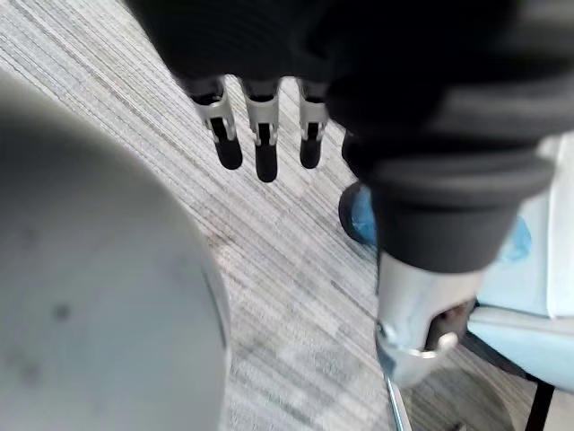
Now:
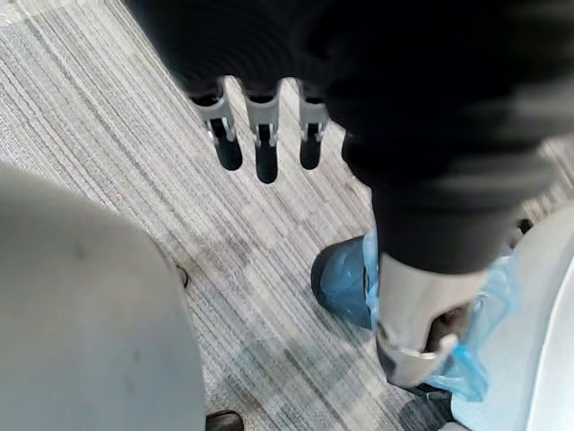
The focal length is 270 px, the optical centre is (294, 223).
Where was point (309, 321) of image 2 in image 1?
[345, 254]
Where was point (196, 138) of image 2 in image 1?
hidden
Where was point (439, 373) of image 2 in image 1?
hidden
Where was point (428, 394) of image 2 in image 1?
hidden
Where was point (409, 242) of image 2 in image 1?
on the gripper
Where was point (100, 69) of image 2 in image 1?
[100, 43]
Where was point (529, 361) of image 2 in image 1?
[538, 238]
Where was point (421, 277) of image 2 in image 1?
on the gripper
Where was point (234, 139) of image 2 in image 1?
on the gripper
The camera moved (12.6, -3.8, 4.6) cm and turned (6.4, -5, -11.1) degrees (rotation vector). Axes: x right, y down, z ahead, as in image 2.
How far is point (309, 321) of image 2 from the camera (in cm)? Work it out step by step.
Same point in image 1: (345, 254)
Lens distortion: small
With the camera's turn undone = (345, 254) rotated by (-6.4, 5, 11.1) degrees = (361, 298)
Parallax in x = 361 − 309 = 52 px
Pixels from centre = 361 − 294 = 67 px
Depth = (focal length × move right − pixels from centre × move ahead) ÷ parallax = (270 × 12.6 − 67 × 4.6) ÷ 52 = (3402 − 308.2) ÷ 52 = 3093.8 ÷ 52 = 59.5 cm
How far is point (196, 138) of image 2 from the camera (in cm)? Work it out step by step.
Same point in image 1: hidden, so can't triangulate
Depth ≈ 57.0 cm
